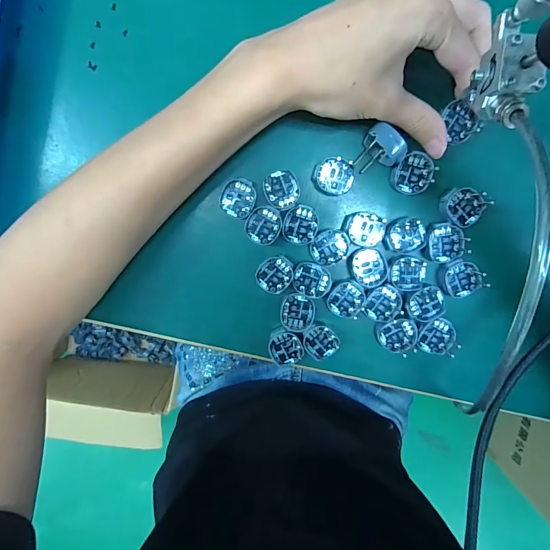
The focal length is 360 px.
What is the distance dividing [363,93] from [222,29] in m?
0.120

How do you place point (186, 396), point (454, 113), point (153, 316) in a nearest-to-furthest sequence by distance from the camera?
1. point (454, 113)
2. point (153, 316)
3. point (186, 396)

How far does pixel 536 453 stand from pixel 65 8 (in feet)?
4.006

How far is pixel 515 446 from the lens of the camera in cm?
97.3

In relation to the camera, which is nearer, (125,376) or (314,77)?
(314,77)

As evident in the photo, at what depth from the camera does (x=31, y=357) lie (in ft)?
0.714

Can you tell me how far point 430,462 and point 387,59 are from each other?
1144 millimetres

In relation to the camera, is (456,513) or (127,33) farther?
(456,513)

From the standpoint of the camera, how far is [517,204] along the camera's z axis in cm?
28.0

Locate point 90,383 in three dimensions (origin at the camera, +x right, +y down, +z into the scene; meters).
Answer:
(-0.451, 0.265, 0.887)

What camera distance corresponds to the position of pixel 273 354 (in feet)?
0.907

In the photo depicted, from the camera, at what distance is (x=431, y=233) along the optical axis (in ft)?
0.858

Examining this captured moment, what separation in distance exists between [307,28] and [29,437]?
277 mm

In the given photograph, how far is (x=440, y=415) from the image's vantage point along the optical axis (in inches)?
42.89

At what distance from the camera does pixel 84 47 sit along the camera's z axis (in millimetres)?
253

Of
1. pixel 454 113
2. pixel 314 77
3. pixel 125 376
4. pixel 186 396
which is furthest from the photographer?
pixel 125 376

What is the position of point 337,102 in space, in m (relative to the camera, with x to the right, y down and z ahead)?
(0.037, -0.102, 0.215)

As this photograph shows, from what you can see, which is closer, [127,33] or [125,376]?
[127,33]

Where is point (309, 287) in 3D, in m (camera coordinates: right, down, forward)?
(0.025, 0.009, 0.268)

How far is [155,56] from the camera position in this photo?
257mm

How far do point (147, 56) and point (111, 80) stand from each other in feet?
0.103

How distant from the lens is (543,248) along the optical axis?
280mm

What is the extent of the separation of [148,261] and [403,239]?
0.191 m
